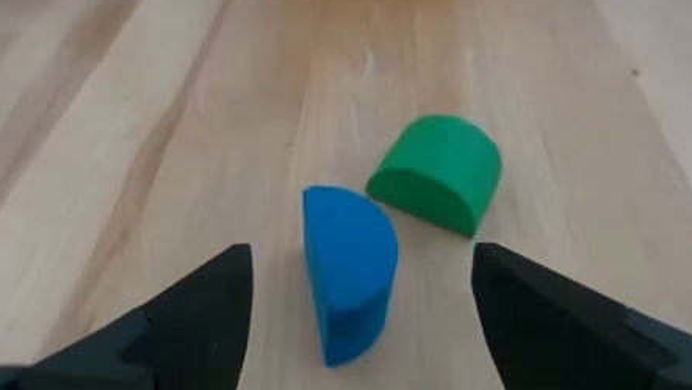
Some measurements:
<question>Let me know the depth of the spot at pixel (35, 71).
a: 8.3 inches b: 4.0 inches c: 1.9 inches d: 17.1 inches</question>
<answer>a</answer>
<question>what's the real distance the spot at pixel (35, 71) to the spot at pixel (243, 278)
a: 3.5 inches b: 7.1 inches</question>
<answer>b</answer>
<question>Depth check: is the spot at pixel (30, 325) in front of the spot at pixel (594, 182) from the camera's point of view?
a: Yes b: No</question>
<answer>a</answer>
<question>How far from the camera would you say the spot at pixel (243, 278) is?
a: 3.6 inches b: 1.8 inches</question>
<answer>a</answer>
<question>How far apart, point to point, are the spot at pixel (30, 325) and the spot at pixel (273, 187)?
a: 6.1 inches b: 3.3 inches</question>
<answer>b</answer>
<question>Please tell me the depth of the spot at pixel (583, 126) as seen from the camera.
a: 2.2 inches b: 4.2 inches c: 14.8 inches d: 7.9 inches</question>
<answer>d</answer>
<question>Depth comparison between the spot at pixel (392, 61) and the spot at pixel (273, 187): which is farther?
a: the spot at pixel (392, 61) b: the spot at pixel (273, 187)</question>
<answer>a</answer>
